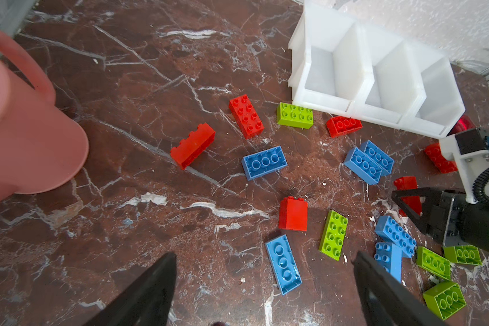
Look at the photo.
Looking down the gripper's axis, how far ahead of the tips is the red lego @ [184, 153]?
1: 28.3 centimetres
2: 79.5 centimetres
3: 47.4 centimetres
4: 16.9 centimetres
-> 4
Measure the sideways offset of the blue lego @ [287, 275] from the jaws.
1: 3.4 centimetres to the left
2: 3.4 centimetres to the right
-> 2
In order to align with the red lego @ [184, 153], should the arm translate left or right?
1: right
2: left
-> 2
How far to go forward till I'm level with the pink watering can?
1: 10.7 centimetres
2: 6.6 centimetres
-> 1
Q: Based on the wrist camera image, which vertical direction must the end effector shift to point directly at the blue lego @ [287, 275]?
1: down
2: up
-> 1
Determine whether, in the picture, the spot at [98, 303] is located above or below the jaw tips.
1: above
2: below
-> 2
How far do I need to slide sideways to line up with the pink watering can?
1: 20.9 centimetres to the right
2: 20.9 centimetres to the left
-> 2
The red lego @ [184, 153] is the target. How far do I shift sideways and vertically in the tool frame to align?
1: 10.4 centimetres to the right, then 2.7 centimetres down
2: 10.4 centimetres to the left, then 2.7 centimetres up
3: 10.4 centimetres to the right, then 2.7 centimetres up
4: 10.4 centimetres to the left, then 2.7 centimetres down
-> 4
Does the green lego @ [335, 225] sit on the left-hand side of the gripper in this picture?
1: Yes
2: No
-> 2
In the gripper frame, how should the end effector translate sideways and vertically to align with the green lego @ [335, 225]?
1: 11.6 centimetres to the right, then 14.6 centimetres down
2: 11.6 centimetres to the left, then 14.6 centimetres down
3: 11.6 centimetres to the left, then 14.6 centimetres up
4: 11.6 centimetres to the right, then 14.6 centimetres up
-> 1
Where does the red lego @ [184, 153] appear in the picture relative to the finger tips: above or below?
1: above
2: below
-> 1
